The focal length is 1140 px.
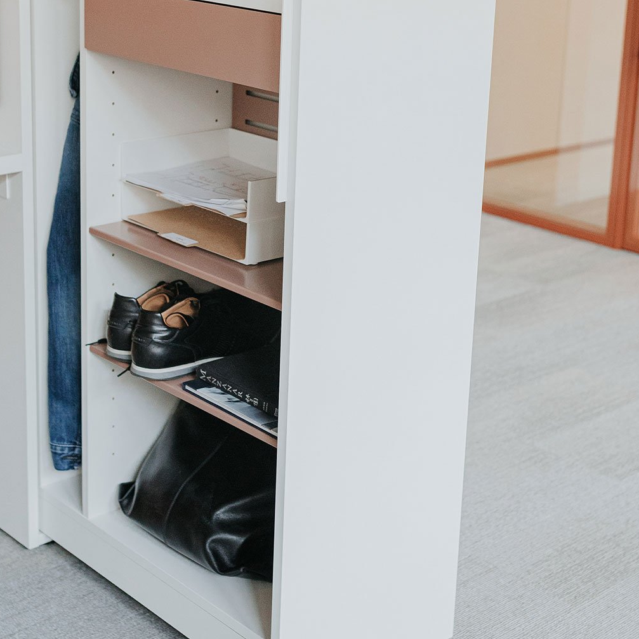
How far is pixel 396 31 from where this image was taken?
60.0 inches

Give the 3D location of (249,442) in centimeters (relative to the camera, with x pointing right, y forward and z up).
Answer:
(-12, 199, -21)

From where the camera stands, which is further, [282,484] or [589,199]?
[589,199]

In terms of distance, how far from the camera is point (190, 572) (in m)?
1.91

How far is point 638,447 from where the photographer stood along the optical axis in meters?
2.71

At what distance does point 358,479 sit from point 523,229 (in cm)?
286

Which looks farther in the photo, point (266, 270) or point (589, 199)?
point (589, 199)

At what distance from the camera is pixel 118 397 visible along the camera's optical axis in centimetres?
205

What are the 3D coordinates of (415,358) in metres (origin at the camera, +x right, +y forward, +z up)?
(0.14, 1.72, -0.06)

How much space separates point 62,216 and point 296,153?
664mm

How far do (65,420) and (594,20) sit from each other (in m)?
2.80

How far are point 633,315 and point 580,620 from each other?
167 cm

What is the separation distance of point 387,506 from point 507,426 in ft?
3.53

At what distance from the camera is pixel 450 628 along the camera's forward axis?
6.45 ft

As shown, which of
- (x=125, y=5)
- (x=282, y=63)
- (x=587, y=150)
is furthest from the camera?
(x=587, y=150)

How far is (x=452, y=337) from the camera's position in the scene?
176 cm

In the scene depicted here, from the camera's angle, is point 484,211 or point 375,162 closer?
point 375,162

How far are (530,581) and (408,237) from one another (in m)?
0.85

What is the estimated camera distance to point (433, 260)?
5.56 feet

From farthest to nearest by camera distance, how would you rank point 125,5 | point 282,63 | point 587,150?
point 587,150 → point 125,5 → point 282,63

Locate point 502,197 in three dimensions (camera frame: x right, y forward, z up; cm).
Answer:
(74, 457, 49)

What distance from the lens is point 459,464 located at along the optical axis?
6.08ft

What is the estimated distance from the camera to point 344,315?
1.60 meters
